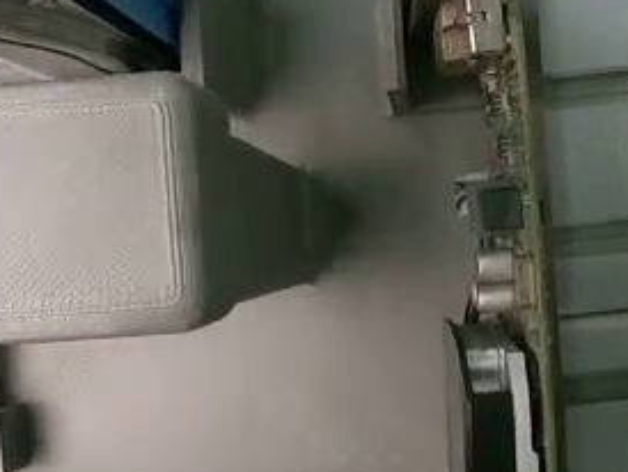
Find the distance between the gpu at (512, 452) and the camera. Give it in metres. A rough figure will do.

0.16 m

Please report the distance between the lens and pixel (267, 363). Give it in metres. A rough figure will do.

0.24 m

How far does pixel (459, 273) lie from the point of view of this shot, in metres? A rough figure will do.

0.23 m

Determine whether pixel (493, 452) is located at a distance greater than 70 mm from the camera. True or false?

true

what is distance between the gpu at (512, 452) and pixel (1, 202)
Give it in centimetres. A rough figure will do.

10 cm

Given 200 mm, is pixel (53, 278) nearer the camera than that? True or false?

true

